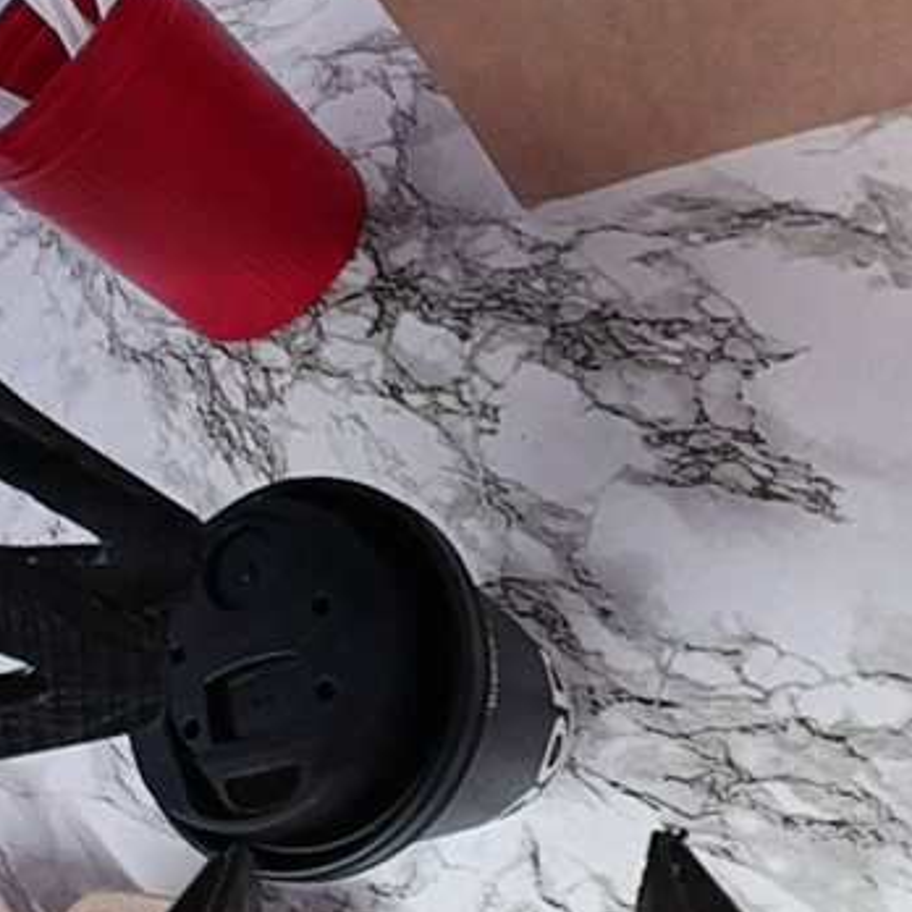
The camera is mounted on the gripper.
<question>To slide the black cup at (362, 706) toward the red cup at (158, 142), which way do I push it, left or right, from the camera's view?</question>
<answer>left</answer>
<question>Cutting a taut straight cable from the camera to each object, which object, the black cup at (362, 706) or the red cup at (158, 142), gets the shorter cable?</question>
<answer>the black cup</answer>
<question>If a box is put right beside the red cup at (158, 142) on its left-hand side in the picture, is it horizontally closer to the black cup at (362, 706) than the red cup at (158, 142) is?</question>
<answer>no</answer>
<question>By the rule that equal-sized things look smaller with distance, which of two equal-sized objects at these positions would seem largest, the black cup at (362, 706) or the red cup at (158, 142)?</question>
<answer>the black cup</answer>
